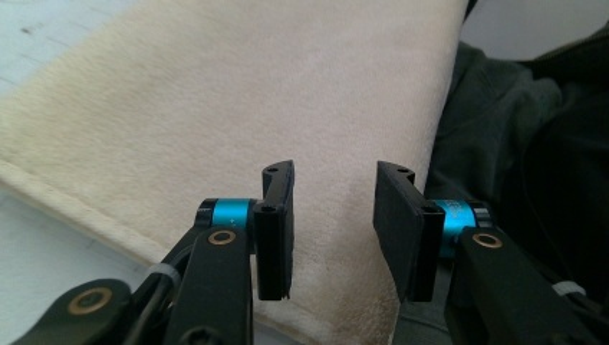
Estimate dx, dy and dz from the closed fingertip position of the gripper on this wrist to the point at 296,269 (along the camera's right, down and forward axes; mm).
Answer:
(-13, 29, 5)

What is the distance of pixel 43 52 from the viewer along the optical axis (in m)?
0.19

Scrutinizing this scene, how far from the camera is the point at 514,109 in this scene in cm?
29.0

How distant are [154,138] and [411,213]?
0.14 m

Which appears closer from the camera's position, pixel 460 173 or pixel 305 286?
pixel 305 286

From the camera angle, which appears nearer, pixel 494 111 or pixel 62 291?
pixel 62 291

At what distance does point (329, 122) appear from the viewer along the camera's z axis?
0.591ft

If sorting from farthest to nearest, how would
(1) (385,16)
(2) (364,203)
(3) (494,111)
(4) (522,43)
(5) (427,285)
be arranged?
1. (4) (522,43)
2. (3) (494,111)
3. (1) (385,16)
4. (2) (364,203)
5. (5) (427,285)

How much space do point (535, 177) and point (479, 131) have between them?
0.06 meters

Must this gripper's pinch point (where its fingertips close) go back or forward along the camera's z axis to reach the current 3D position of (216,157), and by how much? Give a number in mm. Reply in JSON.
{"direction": "forward", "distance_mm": 49}

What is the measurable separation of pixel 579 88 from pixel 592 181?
140mm

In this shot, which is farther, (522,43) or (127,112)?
(522,43)

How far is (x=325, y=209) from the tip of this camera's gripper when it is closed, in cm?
3.0

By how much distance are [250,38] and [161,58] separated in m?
0.06

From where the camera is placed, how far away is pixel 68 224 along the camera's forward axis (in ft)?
0.45

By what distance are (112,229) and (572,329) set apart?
0.497 feet

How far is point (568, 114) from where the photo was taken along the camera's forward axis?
0.867 feet

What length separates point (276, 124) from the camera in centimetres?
17.9

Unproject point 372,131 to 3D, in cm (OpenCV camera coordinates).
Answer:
(3.8, -2.3, 17.7)

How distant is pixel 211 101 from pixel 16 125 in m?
0.10

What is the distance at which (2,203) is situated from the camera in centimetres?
13.8

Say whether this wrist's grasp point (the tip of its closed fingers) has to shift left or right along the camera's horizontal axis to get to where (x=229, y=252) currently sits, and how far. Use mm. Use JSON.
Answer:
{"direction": "left", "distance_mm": 25}

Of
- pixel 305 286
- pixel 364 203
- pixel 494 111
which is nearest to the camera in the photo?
pixel 305 286

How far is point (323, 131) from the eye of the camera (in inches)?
6.91

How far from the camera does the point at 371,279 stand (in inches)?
4.54

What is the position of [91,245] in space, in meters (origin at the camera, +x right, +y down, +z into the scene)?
(-0.091, 0.031, 0.132)

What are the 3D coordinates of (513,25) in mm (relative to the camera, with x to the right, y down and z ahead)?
(865, -611, 1282)
